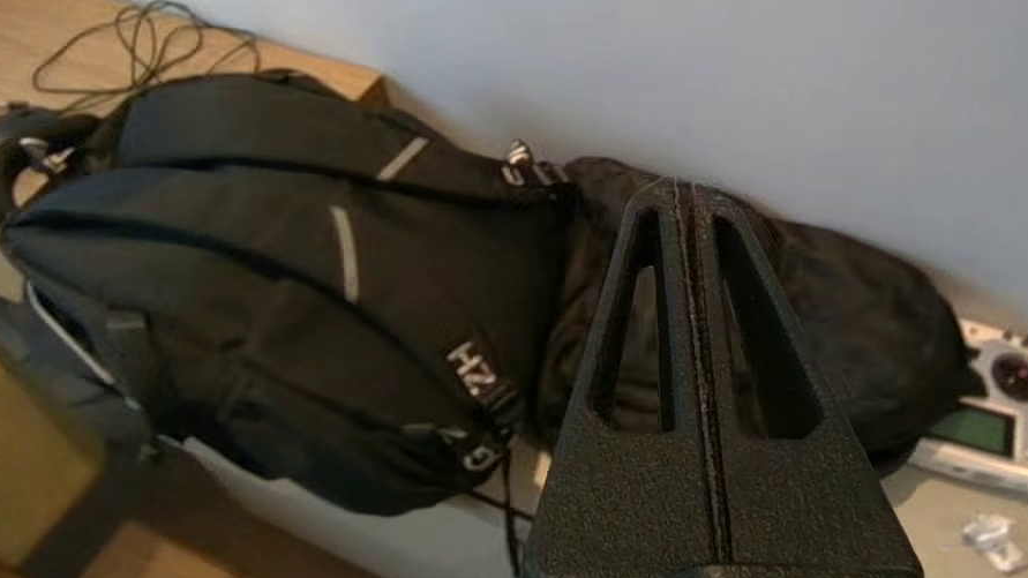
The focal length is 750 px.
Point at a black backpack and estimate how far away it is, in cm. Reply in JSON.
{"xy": [290, 263], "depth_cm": 53.4}
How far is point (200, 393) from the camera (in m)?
0.522
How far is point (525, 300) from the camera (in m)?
0.647
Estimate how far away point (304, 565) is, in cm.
110.2
